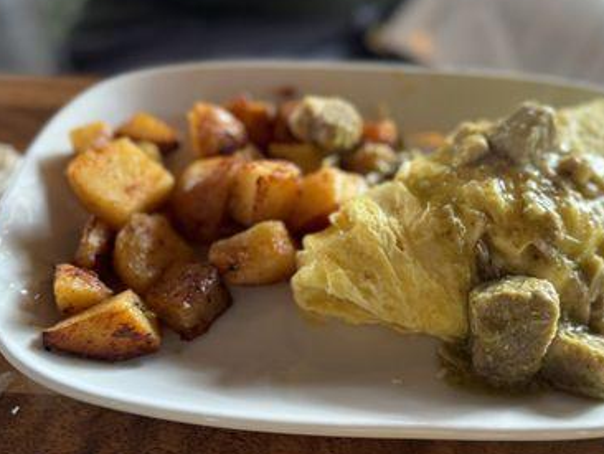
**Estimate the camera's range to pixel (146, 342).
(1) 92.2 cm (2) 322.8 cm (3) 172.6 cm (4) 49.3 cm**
(4) 49.3 cm

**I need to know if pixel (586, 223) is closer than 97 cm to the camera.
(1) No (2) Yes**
(2) Yes

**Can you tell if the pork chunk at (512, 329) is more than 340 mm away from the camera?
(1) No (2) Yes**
(2) Yes

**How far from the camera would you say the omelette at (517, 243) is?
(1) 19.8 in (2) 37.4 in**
(1) 19.8 in

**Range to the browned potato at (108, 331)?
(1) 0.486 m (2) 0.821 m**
(1) 0.486 m

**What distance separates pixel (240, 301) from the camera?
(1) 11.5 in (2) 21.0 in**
(2) 21.0 in

